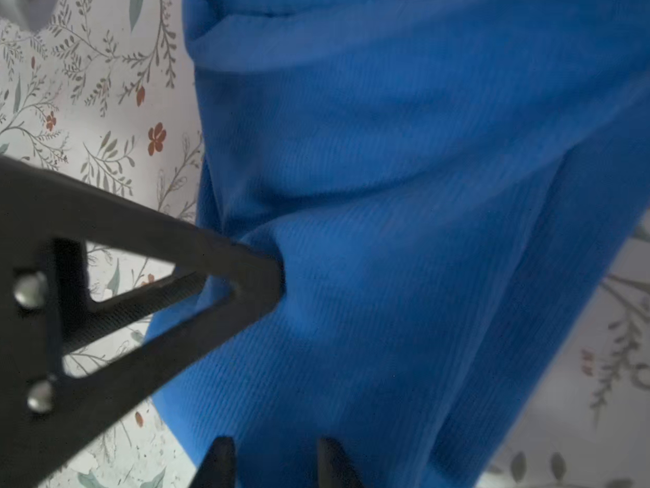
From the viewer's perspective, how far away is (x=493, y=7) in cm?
9.7

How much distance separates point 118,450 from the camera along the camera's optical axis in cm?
18.5

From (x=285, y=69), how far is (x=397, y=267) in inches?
2.75

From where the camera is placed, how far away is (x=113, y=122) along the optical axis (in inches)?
8.20

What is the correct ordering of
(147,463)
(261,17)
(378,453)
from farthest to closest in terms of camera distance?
1. (147,463)
2. (261,17)
3. (378,453)

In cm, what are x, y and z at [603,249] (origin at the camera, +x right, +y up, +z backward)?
(7.3, -0.2, -10.5)

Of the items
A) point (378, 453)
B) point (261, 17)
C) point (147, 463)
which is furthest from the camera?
point (147, 463)

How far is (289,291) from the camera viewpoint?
0.115m

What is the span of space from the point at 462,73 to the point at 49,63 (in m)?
0.306

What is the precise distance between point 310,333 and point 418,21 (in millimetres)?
89

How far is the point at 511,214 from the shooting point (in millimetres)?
105

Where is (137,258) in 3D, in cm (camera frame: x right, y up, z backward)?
(-10.9, -0.8, -18.9)

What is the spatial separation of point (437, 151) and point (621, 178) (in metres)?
0.047

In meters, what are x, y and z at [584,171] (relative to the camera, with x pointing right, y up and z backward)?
(0.069, 0.018, -0.107)

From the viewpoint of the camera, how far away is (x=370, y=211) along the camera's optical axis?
10.5 centimetres

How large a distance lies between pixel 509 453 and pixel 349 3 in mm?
136

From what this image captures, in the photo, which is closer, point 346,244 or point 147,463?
point 346,244

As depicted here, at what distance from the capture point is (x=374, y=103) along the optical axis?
0.108 metres

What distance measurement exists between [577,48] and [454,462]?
0.109m

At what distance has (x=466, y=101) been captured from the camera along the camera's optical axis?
0.331ft

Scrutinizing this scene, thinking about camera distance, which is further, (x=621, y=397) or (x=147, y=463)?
(x=147, y=463)

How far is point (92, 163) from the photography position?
21.5cm

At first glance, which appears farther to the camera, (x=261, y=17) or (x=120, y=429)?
(x=120, y=429)
